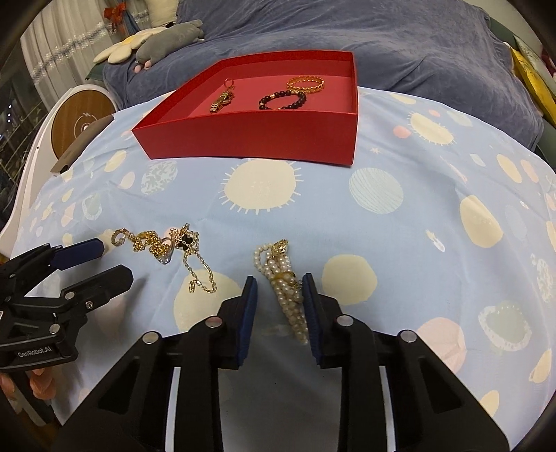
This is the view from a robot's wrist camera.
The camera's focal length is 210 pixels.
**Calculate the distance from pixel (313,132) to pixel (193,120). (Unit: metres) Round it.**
About 0.11 m.

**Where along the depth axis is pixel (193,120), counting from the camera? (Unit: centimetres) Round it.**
Approximately 16 cm.

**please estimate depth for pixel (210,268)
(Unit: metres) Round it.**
Roughly 0.14 m.

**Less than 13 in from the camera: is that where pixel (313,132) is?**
Yes.

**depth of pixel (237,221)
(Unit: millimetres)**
It's roughly 156 mm from the lens.

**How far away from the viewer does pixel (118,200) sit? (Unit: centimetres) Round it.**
That's 19 cm.

